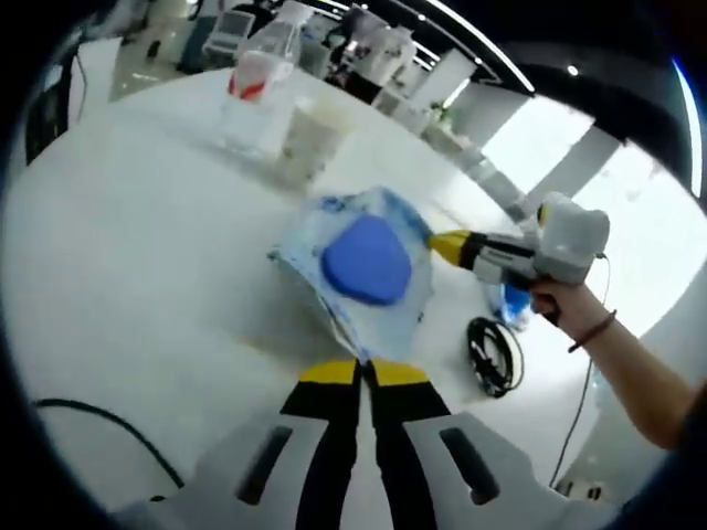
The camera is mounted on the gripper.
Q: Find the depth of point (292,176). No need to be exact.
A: 9 inches
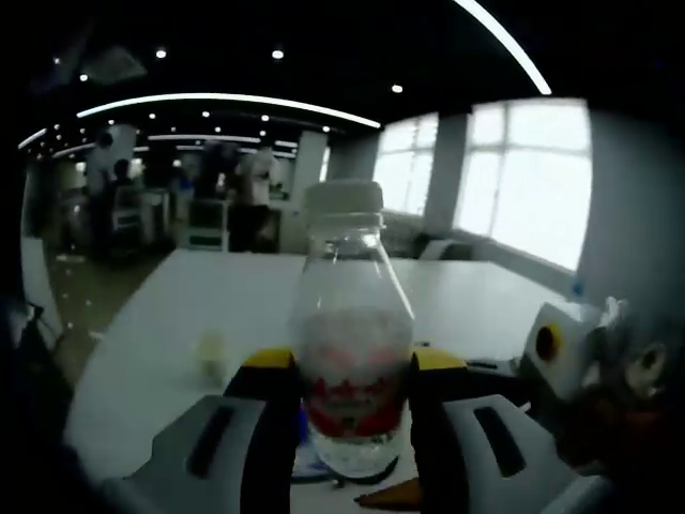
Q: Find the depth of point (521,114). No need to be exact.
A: 66 inches
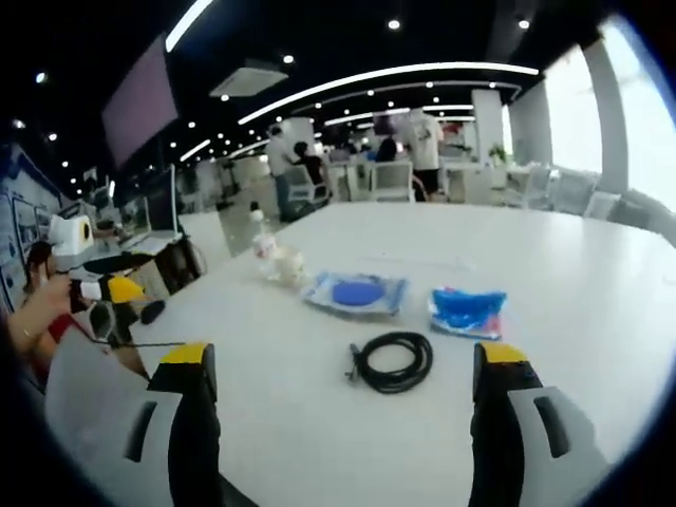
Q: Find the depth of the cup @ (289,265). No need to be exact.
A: 19 inches
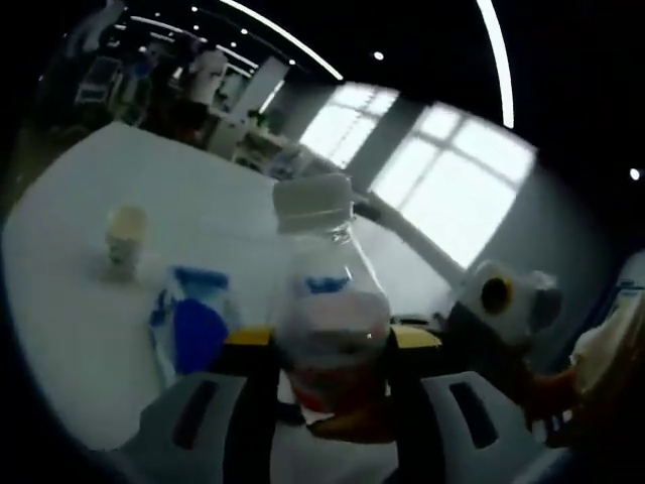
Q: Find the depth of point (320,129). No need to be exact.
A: 155 inches
